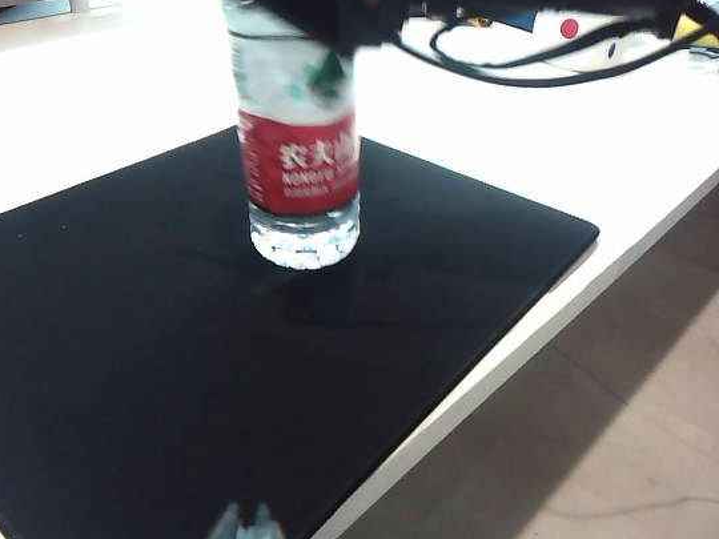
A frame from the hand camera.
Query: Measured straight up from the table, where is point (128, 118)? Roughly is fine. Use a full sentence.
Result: Relative to the table, the height of point (128, 118) is 0 mm.
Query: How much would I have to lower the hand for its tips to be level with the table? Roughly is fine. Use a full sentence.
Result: To bring its tips level with the table, the hand must descend 118 mm.
